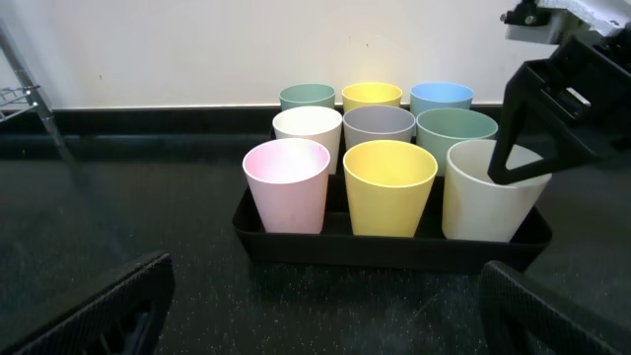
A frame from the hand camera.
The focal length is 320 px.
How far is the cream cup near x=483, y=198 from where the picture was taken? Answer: 23.7 centimetres.
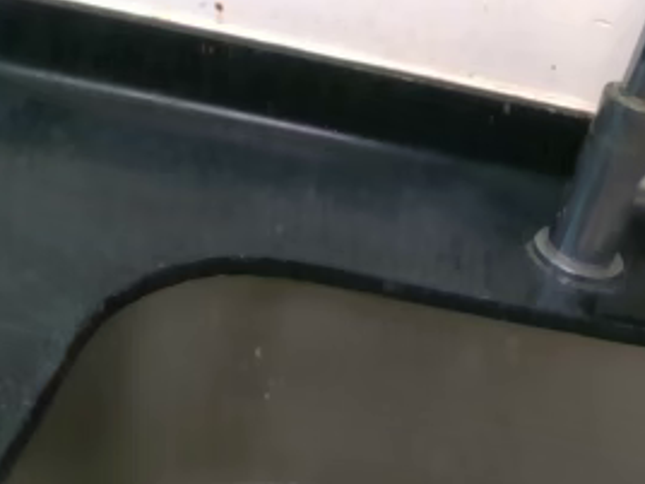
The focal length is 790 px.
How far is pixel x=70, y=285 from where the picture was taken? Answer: 32.5 centimetres.
